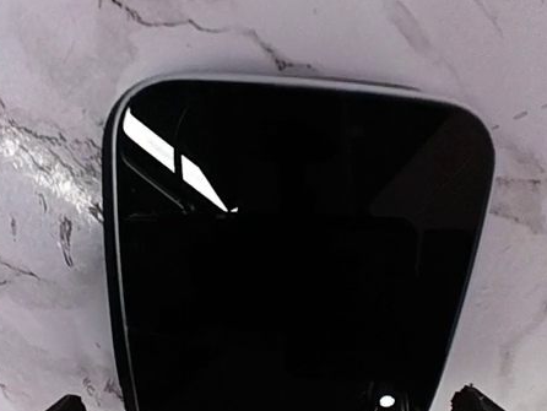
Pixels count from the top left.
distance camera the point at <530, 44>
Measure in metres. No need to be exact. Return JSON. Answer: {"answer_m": 0.09}
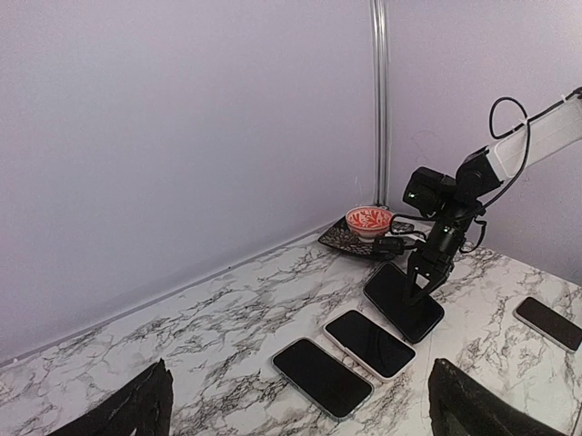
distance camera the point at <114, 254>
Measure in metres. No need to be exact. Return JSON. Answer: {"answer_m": 0.53}
